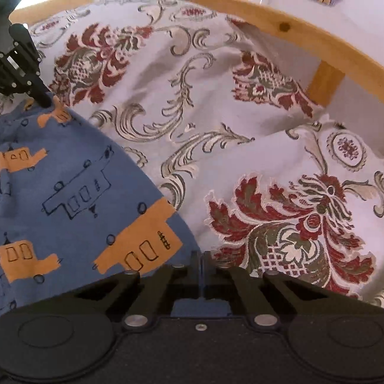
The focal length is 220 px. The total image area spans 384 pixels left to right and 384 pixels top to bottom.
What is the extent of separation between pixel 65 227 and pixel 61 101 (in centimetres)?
19.5

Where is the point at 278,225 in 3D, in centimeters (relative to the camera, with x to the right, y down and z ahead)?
(7.0, 2.7, 16.9)

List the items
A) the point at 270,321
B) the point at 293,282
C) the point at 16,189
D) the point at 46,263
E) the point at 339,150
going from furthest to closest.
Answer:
1. the point at 339,150
2. the point at 16,189
3. the point at 46,263
4. the point at 293,282
5. the point at 270,321

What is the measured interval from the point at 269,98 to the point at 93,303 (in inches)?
11.62

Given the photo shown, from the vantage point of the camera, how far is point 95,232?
17.5 centimetres

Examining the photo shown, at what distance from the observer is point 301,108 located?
0.266 metres

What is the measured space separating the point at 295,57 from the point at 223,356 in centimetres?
40.6

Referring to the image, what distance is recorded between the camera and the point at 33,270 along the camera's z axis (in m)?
0.145

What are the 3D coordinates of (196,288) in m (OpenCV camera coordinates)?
(0.002, 0.041, 0.087)

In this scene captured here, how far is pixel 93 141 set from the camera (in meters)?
0.212

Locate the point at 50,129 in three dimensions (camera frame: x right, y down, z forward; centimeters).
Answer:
(-17.1, -7.8, 22.1)

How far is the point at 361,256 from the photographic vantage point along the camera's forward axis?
144mm

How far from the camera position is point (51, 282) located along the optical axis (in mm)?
147

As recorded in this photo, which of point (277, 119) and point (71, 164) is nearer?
point (71, 164)

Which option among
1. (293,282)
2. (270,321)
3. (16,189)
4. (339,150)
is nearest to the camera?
(270,321)

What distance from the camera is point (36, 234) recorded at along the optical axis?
166mm

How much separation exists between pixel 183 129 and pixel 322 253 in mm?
198

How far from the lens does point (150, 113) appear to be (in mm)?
263

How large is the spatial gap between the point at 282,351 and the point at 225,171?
0.551 feet

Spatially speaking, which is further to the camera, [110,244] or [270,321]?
[110,244]

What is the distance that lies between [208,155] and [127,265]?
0.424 ft

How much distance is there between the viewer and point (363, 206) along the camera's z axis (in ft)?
0.624

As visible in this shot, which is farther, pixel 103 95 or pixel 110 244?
pixel 103 95
